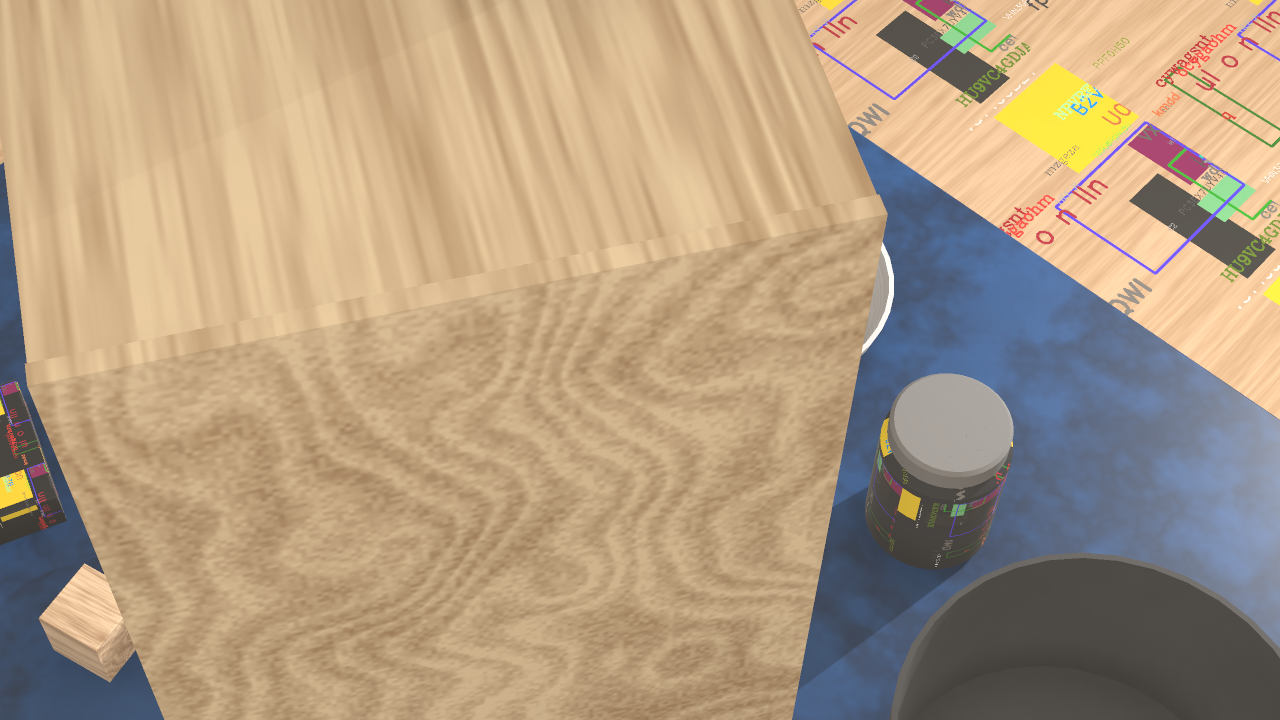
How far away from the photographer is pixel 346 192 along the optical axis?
1.898ft

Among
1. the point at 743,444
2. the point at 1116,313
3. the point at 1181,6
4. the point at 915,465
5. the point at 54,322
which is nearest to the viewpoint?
the point at 54,322

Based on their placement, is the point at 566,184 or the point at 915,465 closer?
the point at 566,184

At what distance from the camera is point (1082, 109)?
2257 millimetres

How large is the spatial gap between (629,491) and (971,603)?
36.4 centimetres

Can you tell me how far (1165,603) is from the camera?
3.258 ft

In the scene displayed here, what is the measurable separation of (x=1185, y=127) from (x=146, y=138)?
5.995ft

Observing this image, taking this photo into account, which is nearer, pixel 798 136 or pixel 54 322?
pixel 54 322

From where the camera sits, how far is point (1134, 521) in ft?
3.690

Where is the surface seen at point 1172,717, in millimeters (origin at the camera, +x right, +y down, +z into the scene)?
(277, 186, 1053)

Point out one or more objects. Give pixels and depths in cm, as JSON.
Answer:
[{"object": "cube", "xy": [88, 624], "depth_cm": 103.5}]

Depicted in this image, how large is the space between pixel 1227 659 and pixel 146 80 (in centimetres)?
62.6

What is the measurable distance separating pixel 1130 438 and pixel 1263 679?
0.707 feet

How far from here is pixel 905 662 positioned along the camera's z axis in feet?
3.102

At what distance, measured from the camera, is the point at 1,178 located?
1.249 metres

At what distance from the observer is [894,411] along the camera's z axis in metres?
1.045

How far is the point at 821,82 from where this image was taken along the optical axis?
60.6 centimetres

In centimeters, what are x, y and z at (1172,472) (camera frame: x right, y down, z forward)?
(30.1, 6.4, 114.3)
